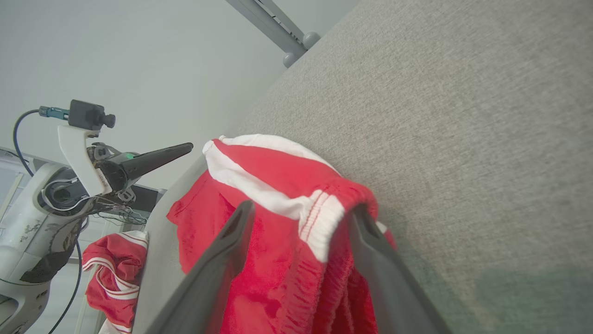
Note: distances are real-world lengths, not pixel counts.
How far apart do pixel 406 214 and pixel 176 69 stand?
0.69 metres

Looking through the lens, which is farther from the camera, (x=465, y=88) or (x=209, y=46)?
(x=209, y=46)

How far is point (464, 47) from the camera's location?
0.425 feet

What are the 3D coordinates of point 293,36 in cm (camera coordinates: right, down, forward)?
(-0.9, -36.0, 54.4)

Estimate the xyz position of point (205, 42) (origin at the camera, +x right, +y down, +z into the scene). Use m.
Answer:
(-0.220, -0.346, 0.541)

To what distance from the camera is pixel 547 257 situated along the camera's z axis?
0.08m

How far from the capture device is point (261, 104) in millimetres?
315

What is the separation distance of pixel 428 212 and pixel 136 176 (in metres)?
0.32

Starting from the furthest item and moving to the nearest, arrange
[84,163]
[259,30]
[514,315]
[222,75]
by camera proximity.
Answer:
1. [222,75]
2. [259,30]
3. [84,163]
4. [514,315]

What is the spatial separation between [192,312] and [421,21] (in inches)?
8.46

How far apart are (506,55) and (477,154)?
2.21 inches

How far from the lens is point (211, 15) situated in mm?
491

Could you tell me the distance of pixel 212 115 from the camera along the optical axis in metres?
0.75

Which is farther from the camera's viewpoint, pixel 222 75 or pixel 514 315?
pixel 222 75

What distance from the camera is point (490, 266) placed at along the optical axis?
92 millimetres

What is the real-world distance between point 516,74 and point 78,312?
3130 mm

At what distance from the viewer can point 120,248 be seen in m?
0.46

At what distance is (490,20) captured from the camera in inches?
4.87

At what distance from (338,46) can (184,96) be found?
1.971 ft

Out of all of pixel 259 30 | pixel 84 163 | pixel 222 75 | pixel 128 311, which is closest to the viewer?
pixel 84 163

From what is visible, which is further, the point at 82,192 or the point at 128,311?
the point at 128,311

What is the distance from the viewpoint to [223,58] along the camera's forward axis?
581 mm

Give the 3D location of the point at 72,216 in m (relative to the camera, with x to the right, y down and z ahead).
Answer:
(-0.282, 0.038, 0.278)
